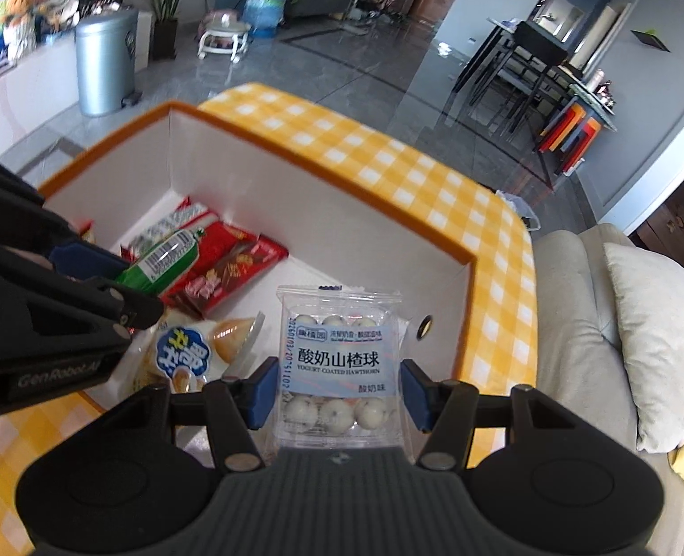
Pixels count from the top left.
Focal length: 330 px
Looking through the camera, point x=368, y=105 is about 59 in away.
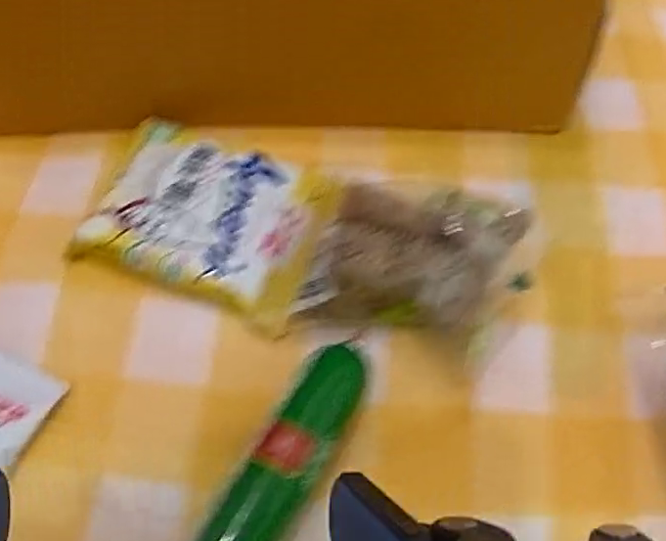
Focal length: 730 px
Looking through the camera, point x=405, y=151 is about 11 in away.
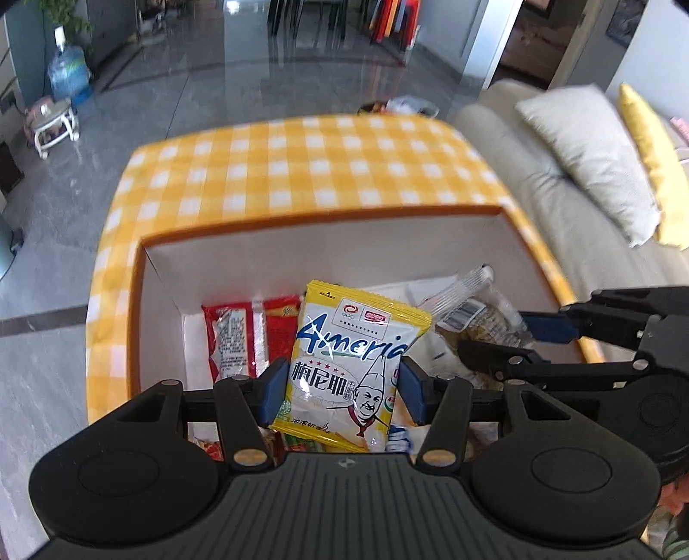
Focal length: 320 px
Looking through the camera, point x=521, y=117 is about 23 in away.
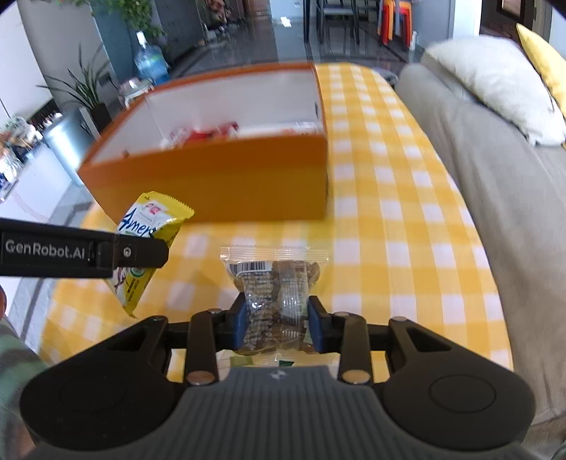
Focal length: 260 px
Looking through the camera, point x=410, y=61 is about 68 in away.
